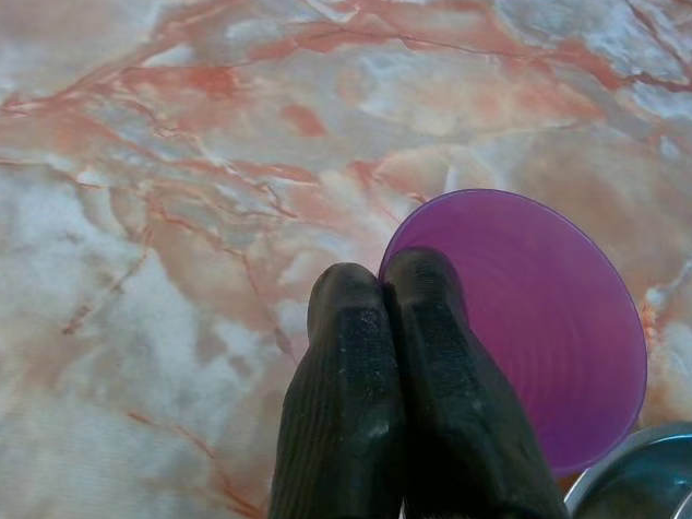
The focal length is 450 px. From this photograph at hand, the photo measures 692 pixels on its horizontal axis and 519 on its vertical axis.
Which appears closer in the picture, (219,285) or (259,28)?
(219,285)

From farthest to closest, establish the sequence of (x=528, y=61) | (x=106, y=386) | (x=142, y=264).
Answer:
(x=528, y=61) > (x=142, y=264) > (x=106, y=386)

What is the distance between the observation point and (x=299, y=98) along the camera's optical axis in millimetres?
253

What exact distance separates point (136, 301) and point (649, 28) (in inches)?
19.22

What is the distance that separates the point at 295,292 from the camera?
19.6 cm

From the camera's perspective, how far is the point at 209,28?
26.3 centimetres

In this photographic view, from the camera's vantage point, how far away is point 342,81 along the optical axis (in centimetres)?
26.9

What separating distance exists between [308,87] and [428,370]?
232 millimetres

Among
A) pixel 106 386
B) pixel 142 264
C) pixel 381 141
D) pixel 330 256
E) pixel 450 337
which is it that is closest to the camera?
pixel 450 337

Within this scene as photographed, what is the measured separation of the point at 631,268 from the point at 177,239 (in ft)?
0.803

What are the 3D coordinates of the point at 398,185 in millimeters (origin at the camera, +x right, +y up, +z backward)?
(29, 40, -241)

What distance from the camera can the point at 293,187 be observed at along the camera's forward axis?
0.732 feet

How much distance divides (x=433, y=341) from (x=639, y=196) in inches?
11.36

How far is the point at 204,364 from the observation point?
0.567 feet

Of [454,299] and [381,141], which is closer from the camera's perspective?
[454,299]

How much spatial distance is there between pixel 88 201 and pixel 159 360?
0.262ft

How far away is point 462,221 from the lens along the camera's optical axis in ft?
0.449

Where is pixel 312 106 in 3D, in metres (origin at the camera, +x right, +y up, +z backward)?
(-0.019, 0.087, -0.253)

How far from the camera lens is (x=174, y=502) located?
15.0 centimetres

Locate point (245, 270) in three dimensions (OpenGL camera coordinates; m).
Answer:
(-0.044, -0.005, -0.196)

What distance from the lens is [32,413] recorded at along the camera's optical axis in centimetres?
15.2

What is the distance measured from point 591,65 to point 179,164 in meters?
0.326

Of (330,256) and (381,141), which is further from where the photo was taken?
(381,141)
